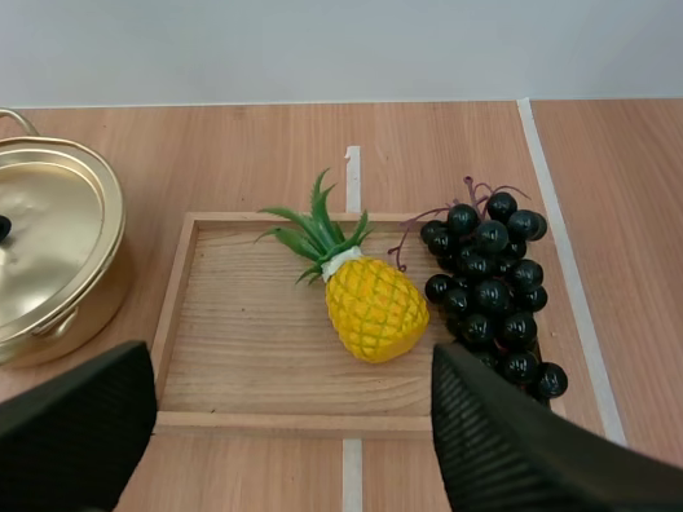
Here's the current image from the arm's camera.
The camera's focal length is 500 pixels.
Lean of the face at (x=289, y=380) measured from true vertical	90°
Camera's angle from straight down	31°
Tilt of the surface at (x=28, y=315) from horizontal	12°
